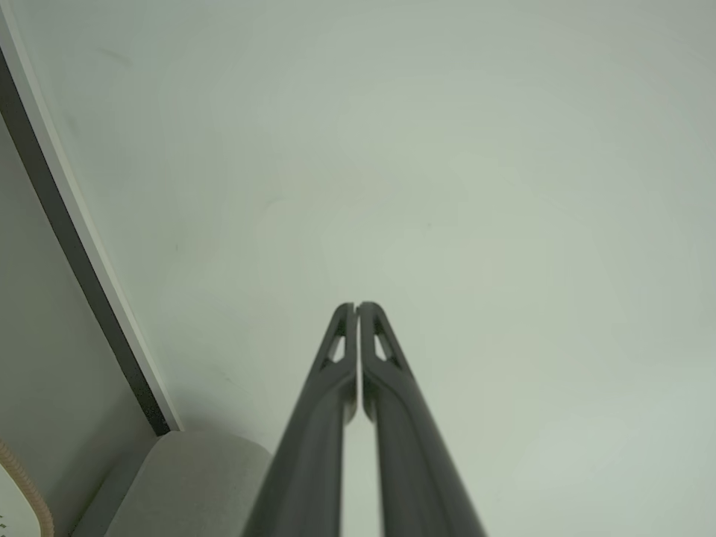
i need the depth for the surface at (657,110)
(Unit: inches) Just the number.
19.5
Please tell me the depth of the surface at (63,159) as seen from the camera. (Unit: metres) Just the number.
0.522
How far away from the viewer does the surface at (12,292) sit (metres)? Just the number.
0.494
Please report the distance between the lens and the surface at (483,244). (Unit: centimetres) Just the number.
58.7
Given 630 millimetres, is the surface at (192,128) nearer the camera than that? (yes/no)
yes
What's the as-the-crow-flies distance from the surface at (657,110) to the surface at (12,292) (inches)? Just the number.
37.1
